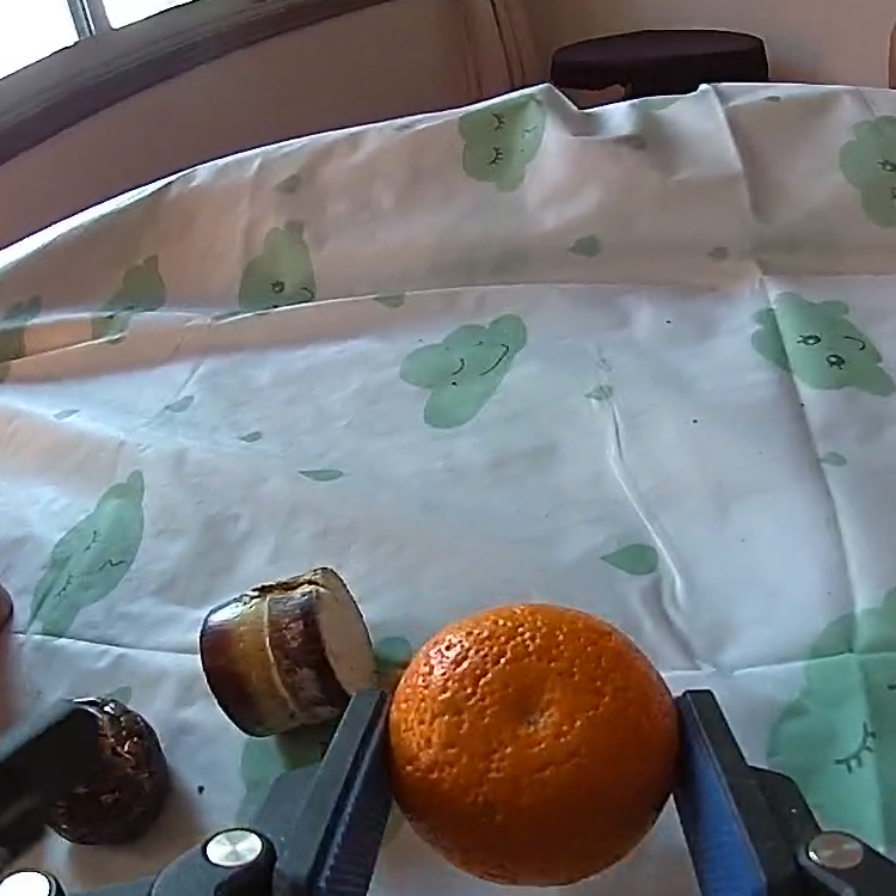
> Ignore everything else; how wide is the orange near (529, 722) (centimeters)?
4.2 centimeters
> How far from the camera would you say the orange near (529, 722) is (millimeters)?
100 millimeters
